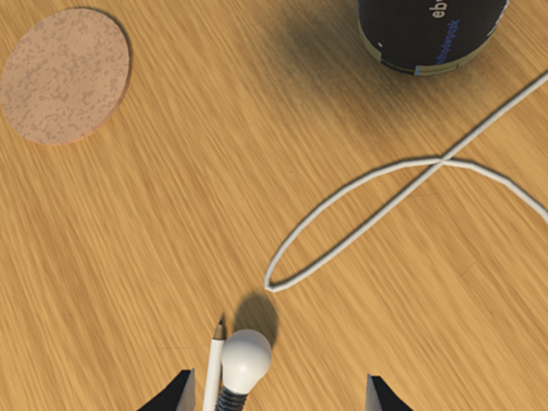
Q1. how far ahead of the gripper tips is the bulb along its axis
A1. approx. 8.1 cm

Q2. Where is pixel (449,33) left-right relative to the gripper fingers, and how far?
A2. 7.5 cm to the right

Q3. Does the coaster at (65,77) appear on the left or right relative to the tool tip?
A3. left

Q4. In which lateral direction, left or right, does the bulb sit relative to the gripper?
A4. left

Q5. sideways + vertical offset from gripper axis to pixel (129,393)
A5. 8.5 cm to the left, then 8.1 cm down

